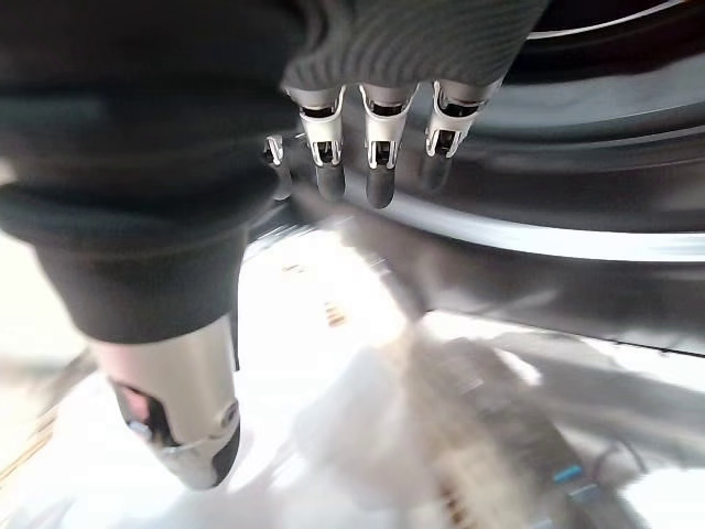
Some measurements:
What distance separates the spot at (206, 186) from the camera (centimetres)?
5.6 centimetres.
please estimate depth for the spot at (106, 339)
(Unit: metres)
0.065 metres.
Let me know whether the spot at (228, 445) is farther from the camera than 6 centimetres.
Yep.
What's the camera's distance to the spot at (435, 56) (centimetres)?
6.5 centimetres.
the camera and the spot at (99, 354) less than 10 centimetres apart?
Yep.
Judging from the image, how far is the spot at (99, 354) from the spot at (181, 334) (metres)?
0.016 metres.
